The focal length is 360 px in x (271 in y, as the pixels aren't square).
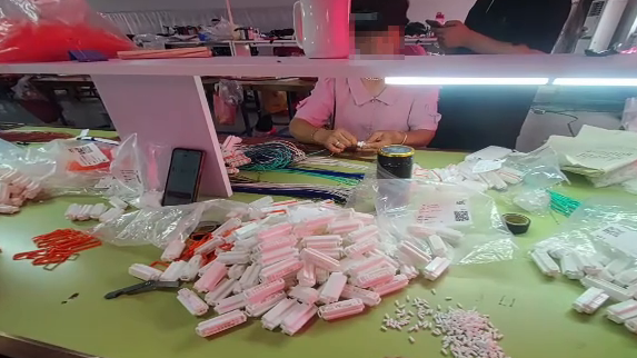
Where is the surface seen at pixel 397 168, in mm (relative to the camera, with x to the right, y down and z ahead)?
(140, -23, 633)

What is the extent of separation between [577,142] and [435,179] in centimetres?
43.8

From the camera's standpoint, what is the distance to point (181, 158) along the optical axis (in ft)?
2.53

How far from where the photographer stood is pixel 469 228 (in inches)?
23.38

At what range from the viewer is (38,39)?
2.160 ft

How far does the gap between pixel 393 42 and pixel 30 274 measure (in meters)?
1.13

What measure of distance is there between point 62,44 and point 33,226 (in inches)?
17.58

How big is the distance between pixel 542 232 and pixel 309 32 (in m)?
0.58

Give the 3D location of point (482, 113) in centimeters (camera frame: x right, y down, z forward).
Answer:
(95.2, -49.2, 210.7)

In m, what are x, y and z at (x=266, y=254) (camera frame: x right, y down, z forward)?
(-0.070, 0.137, 0.486)

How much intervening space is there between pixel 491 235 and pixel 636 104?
23.49 inches

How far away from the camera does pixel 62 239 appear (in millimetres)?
660

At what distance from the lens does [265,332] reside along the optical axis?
41.9cm

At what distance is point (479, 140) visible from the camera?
7.176 ft

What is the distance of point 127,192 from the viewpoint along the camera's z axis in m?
0.82

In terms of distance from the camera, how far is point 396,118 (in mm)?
1229

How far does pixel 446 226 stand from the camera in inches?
23.63
